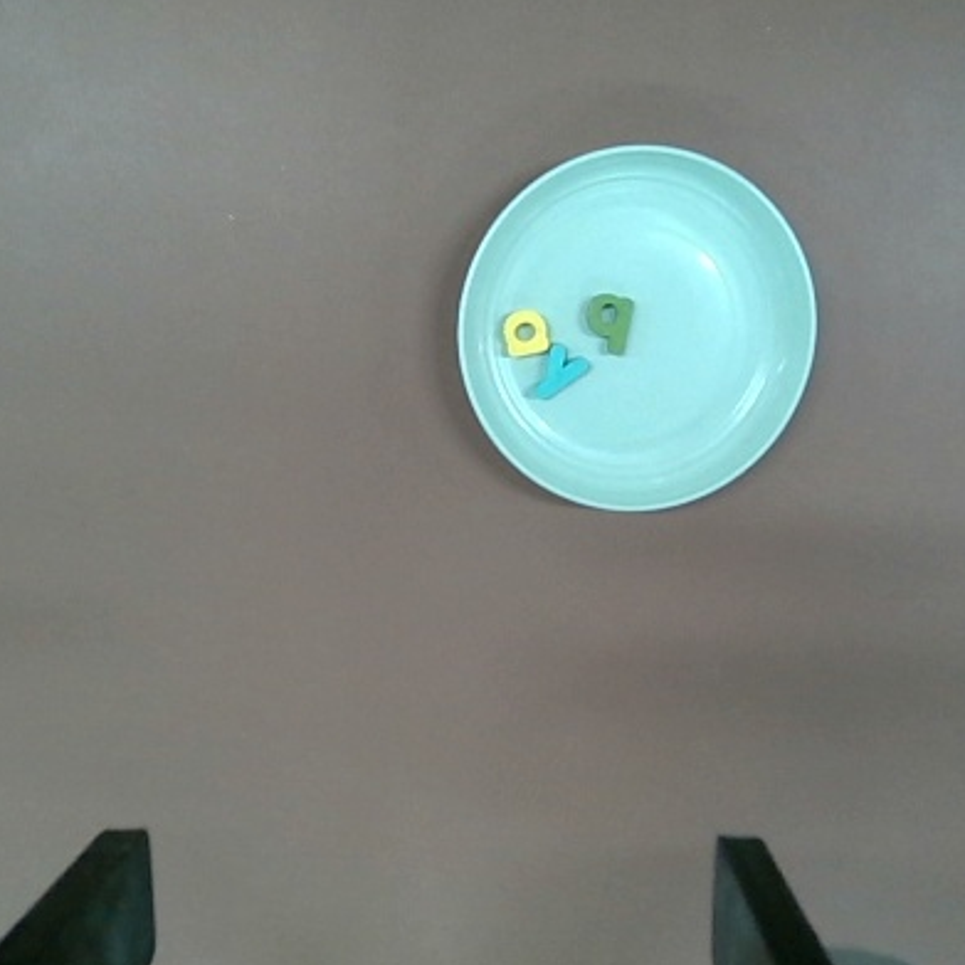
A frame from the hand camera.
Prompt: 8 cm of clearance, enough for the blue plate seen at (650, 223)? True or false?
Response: false

